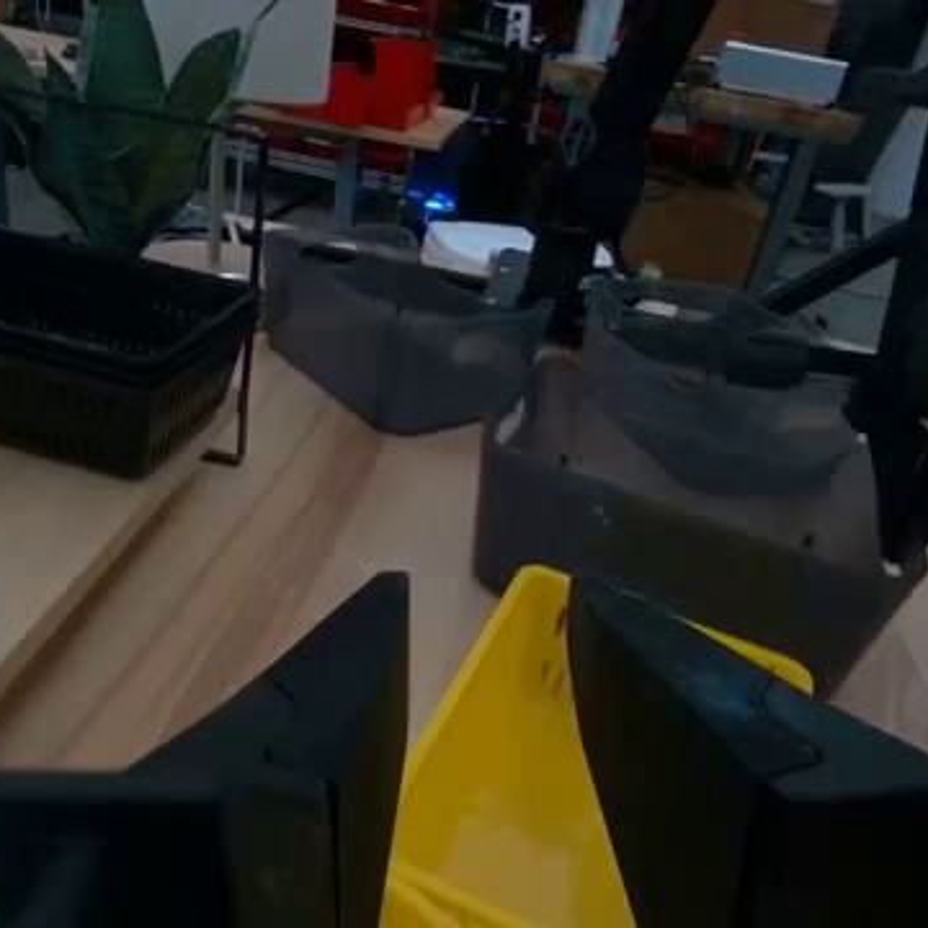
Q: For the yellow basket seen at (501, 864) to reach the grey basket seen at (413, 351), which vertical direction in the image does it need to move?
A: up
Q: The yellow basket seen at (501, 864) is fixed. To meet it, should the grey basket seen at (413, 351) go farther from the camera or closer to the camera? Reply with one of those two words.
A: closer
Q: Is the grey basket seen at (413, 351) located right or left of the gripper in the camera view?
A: left
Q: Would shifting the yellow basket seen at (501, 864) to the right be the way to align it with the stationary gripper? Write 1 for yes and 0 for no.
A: 0
